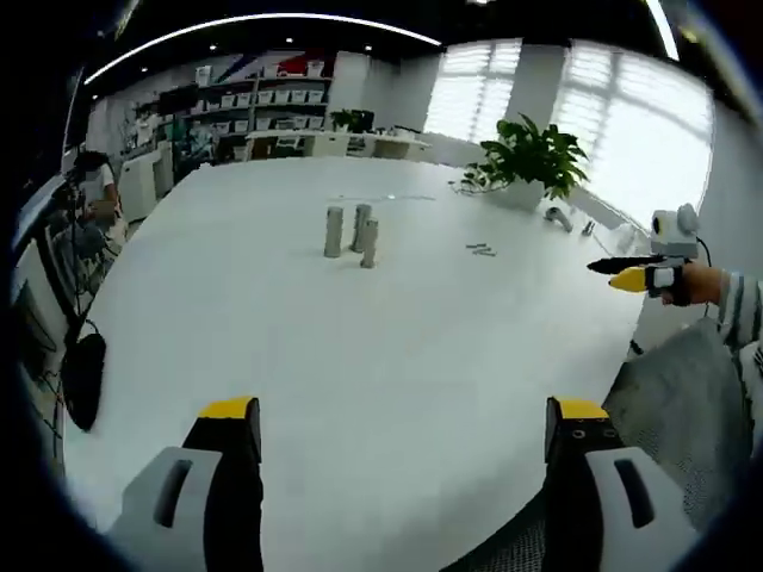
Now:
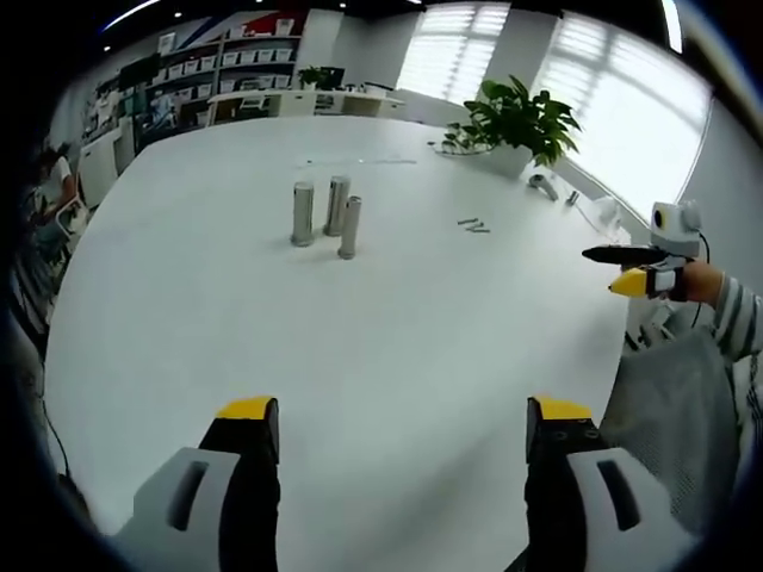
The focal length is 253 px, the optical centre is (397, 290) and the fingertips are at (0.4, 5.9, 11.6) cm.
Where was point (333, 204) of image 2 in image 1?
[358, 226]
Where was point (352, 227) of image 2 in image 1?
[371, 243]
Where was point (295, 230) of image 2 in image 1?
[326, 245]
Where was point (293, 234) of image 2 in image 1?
[325, 248]
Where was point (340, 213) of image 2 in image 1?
[363, 233]
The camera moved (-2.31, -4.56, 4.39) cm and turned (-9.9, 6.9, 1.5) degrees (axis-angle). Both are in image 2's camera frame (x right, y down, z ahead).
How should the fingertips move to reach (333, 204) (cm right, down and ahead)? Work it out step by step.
Same point in image 1: (358, 226)
Lens distortion: too large to triangulate
Estimated depth ≈ 24.8 cm
Right of the camera ≈ -6.8 cm
Down from the camera ≈ -9.1 cm
Offset = (right, down, depth) − fingertips = (-6.8, -9.1, 24.8) − (0.4, 5.9, 11.6) = (-7.2, -15.0, 13.2) cm
Between the fingers? no
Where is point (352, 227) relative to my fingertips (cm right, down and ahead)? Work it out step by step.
Same point in image 1: (371, 243)
Lens distortion: small
Corrected for the turn = (371, 243) rotated by (9.9, -6.9, -1.5) degrees = (336, 195)
Parallax in y = 195 − 227 = -32 px
Pixels from centre = 195 − 290 = -95 px
Depth = (focal length × move down − pixels from centre × move ahead) ÷ parallax = (253 × (-4.56) − (-95) × 4.39) ÷ (-32) = (-1153.68 − (-417.05)) ÷ (-32) = -736.63 ÷ (-32) = 23.0 cm
Right of the camera ≈ -4.2 cm
Down from the camera ≈ -5.9 cm
Offset = (right, down, depth) − fingertips = (-4.2, -5.9, 23.0) − (0.4, 5.9, 11.6) = (-4.6, -11.8, 11.4) cm
Between the fingers? no
